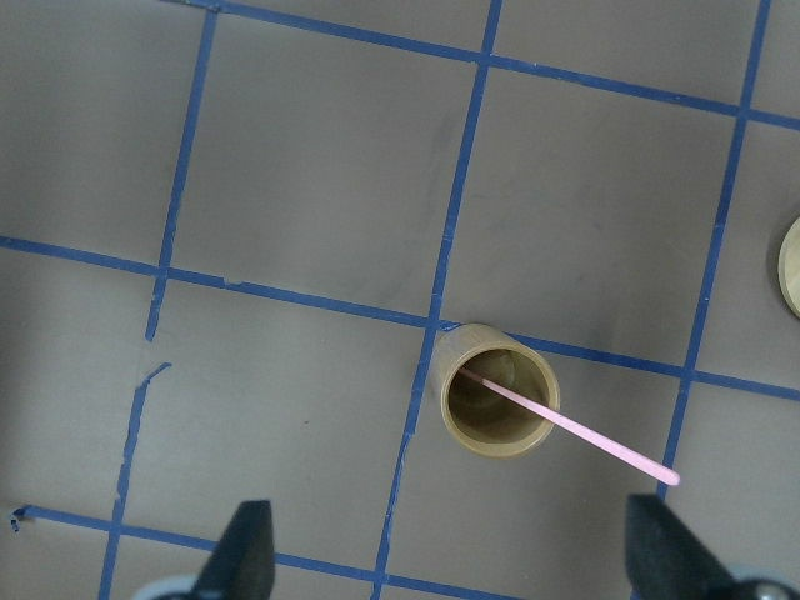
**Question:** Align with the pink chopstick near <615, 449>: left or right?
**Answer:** right

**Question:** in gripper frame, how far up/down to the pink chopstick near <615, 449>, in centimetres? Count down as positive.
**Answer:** 4.9

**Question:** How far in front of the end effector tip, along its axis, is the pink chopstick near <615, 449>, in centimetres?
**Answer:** 18.4

